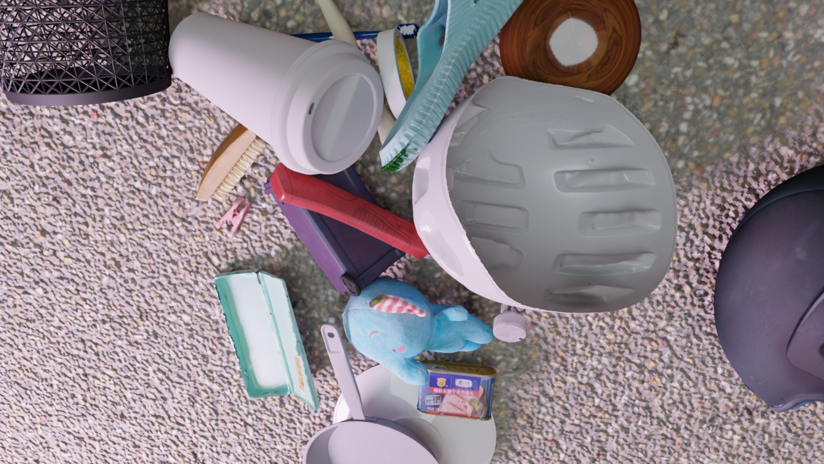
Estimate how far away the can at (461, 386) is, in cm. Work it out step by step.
Edge pixels: (419, 389), (492, 397)
Real size across the view ≈ 9.4 cm
Apparent size = √((492 − 419)² + (397 − 389)²) = 73 px
Focal length ≈ 590 px
Depth = focal length × real size / apparent size = 590 × 9.4 / 73 = 76.0 cm
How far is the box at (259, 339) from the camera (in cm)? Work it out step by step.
Edge pixels: (216, 276), (316, 409)
Real size across the view ≈ 21.9 cm
Apparent size = √((316 − 216)² + (409 − 276)²) = 166 px
Depth = focal length × real size / apparent size = 590 × 21.9 / 166 = 77.8 cm
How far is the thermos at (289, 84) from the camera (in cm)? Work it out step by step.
Edge pixels: (170, 63), (383, 107)
Real size across the view ≈ 22.3 cm
Apparent size = √((383 − 170)² + (107 − 63)²) = 217 px
Depth = focal length × real size / apparent size = 590 × 22.3 / 217 = 60.6 cm
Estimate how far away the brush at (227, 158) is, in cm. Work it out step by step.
Edge pixels: (252, 132), (200, 200)
Real size across the view ≈ 10.3 cm
Apparent size = √((252 − 200)² + (200 − 132)²) = 86 px
Depth = focal length × real size / apparent size = 590 × 10.3 / 86 = 70.7 cm
